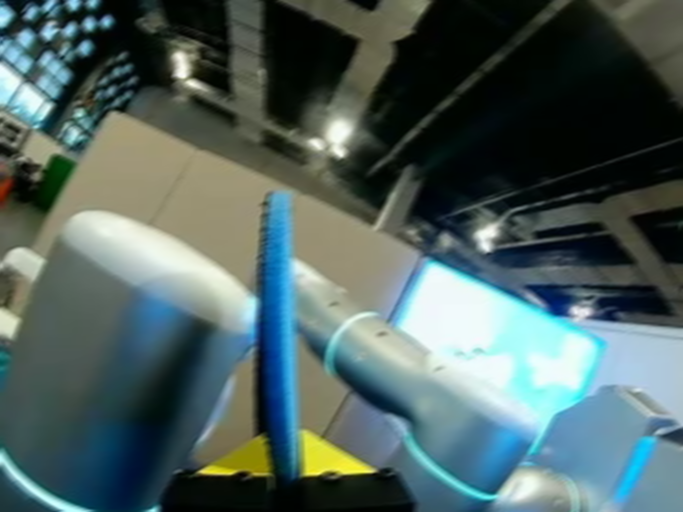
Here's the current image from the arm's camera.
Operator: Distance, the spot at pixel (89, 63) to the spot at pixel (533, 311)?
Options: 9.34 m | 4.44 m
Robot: 9.34 m
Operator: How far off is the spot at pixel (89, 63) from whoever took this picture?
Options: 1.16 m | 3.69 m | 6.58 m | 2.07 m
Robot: 6.58 m
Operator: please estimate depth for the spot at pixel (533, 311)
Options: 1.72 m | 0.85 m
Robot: 1.72 m
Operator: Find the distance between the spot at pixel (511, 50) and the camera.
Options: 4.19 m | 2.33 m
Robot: 4.19 m
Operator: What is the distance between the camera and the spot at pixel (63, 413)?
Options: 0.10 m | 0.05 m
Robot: 0.10 m
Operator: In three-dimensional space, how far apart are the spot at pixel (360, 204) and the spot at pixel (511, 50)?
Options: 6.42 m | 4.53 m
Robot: 4.53 m
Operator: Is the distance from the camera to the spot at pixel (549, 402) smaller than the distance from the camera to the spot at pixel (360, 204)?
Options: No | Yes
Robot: Yes
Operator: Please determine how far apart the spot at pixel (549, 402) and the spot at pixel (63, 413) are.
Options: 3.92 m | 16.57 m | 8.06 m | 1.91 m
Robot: 1.91 m
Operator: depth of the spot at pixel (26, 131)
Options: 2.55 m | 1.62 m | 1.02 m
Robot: 2.55 m
